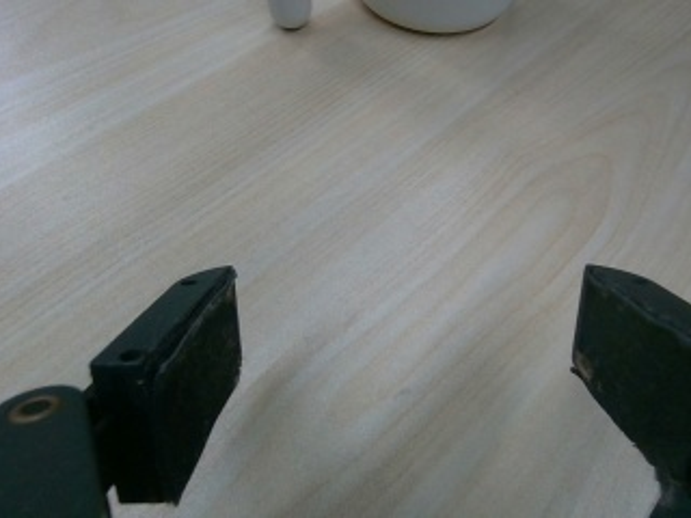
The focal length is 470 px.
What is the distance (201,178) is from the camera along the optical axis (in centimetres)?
15.4

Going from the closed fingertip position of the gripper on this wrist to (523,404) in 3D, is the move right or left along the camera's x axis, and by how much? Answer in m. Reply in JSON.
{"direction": "right", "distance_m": 0.029}

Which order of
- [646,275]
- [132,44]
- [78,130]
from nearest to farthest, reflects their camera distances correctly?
[646,275] < [78,130] < [132,44]

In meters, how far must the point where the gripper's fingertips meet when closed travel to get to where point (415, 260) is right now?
0.03

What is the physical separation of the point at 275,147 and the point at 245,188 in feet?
0.06

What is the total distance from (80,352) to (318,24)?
0.504 ft

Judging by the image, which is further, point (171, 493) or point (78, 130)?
point (78, 130)

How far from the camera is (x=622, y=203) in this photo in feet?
0.48

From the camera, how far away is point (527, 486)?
0.346 ft

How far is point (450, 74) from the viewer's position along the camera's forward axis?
181mm

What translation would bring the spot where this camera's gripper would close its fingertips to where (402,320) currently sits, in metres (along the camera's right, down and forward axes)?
(0.000, 0.009, 0.015)

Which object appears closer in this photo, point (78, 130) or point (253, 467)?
point (253, 467)

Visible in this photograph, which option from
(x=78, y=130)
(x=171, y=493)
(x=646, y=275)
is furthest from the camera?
(x=78, y=130)

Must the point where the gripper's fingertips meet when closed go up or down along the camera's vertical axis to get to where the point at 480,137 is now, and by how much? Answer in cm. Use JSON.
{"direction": "up", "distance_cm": 5.1}

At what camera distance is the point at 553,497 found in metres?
0.10

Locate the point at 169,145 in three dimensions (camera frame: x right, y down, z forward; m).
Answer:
(-0.059, -0.038, 0.161)

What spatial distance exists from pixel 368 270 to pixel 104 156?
0.318 ft

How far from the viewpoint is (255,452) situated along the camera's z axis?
111 millimetres

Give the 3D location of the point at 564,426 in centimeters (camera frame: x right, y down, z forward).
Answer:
(5.4, 4.1, 11.2)

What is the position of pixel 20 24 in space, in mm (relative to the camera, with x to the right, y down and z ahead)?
(-131, -95, 196)

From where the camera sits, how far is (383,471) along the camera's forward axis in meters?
0.11

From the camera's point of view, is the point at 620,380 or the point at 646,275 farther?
the point at 646,275

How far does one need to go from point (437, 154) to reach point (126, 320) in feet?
0.36

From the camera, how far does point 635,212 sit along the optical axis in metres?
0.15

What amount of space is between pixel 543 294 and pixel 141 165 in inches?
5.21

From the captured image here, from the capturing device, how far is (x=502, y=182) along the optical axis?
0.15 metres

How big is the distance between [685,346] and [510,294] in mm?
67
